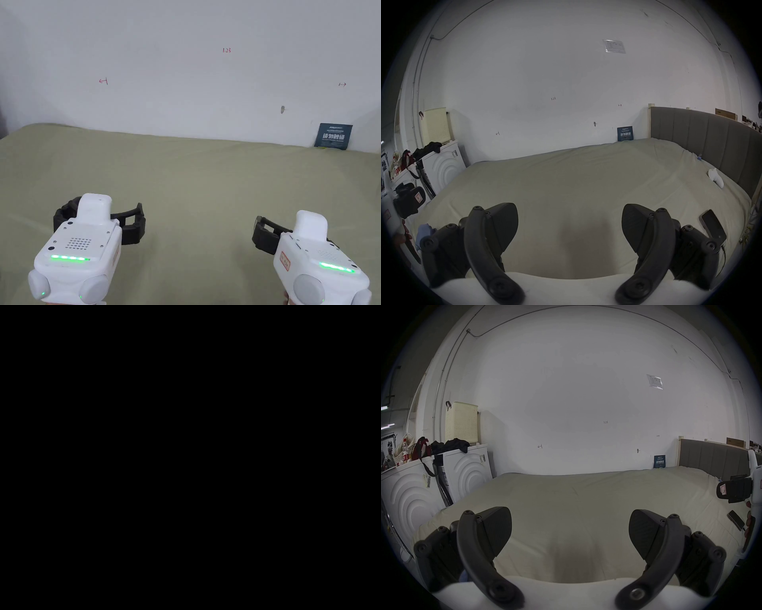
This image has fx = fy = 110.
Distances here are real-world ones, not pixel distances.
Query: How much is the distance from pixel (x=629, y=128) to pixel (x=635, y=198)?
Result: 869 mm
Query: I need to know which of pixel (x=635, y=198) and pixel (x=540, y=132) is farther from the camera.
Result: pixel (x=540, y=132)
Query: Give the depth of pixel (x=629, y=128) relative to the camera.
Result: 1035 mm
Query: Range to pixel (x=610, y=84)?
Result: 885 mm
